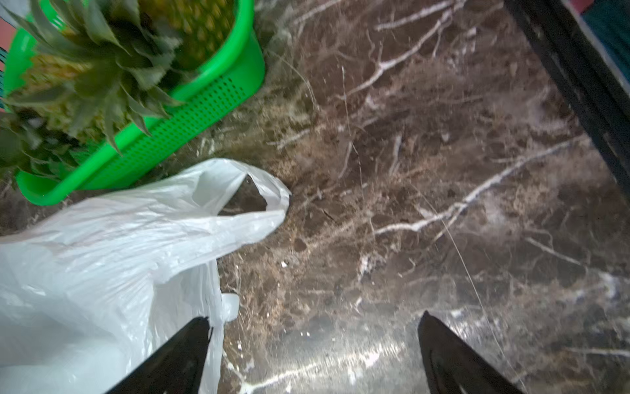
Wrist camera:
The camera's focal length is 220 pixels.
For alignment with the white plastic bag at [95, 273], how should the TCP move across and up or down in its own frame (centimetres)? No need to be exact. 21 cm left, 7 cm down.
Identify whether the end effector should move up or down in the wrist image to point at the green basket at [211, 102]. Up.
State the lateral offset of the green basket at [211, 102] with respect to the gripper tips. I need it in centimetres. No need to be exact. 12 cm left.
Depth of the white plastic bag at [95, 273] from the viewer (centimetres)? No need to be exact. 21 cm.
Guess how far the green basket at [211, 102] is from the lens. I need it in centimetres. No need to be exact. 26 cm.
